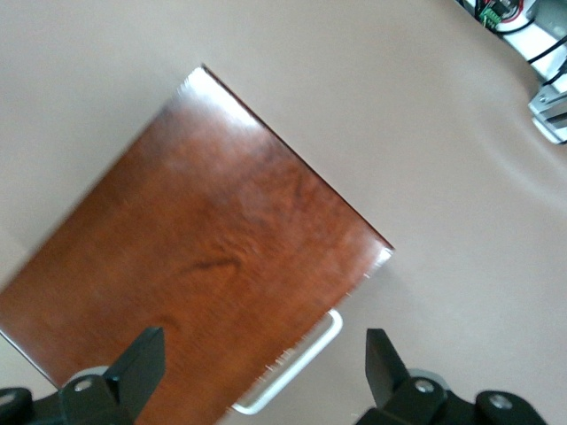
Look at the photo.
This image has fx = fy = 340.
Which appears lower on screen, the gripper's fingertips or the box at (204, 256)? The gripper's fingertips are lower in the picture.
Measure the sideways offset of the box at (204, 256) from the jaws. About 7.0cm to the left.
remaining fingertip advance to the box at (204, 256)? The box at (204, 256): 17.3cm.
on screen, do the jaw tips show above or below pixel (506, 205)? In the picture, the jaw tips are below pixel (506, 205).
